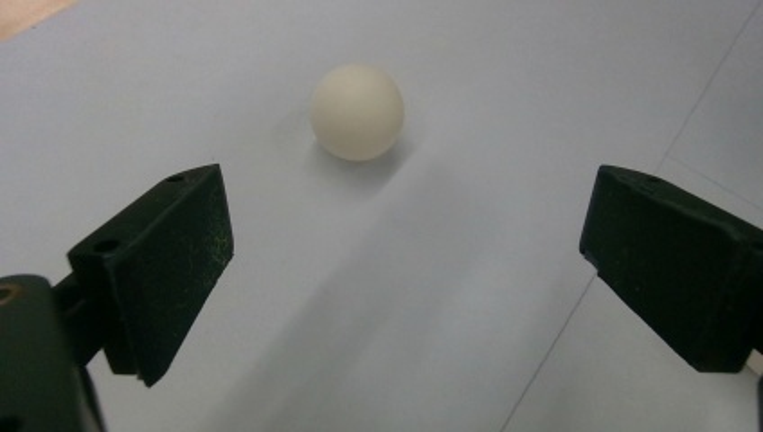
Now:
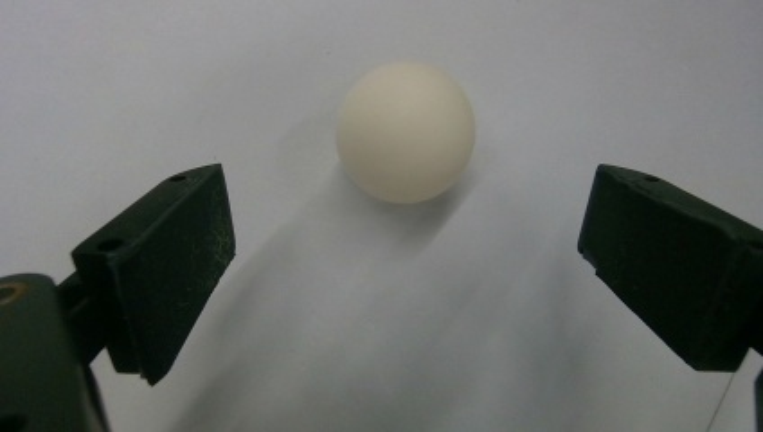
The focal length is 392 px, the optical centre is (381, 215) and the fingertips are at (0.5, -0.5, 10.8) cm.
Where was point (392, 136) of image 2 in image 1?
[346, 112]
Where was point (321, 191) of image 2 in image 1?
[303, 163]
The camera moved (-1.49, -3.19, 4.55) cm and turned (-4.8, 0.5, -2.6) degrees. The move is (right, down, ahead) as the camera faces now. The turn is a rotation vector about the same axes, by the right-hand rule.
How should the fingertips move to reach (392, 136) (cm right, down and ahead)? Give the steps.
Match in image 1: (346, 112)
Lens distortion: small
With the camera's turn undone = (346, 112) rotated by (4.8, -0.5, 2.6) degrees = (347, 74)
Disparity in y = 74 - 136 = -62 px
Pixels from centre = 74 - 215 = -141 px
Depth = (focal length * move down - pixels from centre * move ahead) / disparity = (392 * (-3.19) - (-141) * 4.55) / (-62) = (-1250.48 - (-641.55)) / (-62) = -608.93 / (-62) = 9.8 cm
Right of the camera = (x - centre x) * depth / focal length = (392 - 381) * 9.8 / 392 = 0.3 cm
Down from the camera = (y - centre y) * depth / focal length = (136 - 215) * 9.8 / 392 = -2.0 cm
Offset = (right, down, depth) - fingertips = (0.3, -2.0, 9.8) - (0.5, -0.5, 10.8) = (-0.2, -1.5, -1.0) cm
Is that point where the fingertips would close? maybe
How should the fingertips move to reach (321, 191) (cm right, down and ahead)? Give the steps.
Match in image 1: (303, 163)
Lens distortion: small
With the camera's turn undone = (303, 163) rotated by (4.8, -0.5, 2.6) degrees = (301, 125)
Disparity in y = 125 - 191 = -66 px
Pixels from centre = 125 - 215 = -90 px
Depth = (focal length * move down - pixels from centre * move ahead) / disparity = (392 * (-3.19) - (-90) * 4.55) / (-66) = (-1250.48 - (-409.5)) / (-66) = -840.98 / (-66) = 12.7 cm
Right of the camera = (x - centre x) * depth / focal length = (321 - 381) * 12.7 / 392 = -1.9 cm
Down from the camera = (y - centre y) * depth / focal length = (191 - 215) * 12.7 / 392 = -0.8 cm
Offset = (right, down, depth) - fingertips = (-1.9, -0.8, 12.7) - (0.5, -0.5, 10.8) = (-2.4, -0.3, 1.9) cm
Is that point where the fingertips would close? no
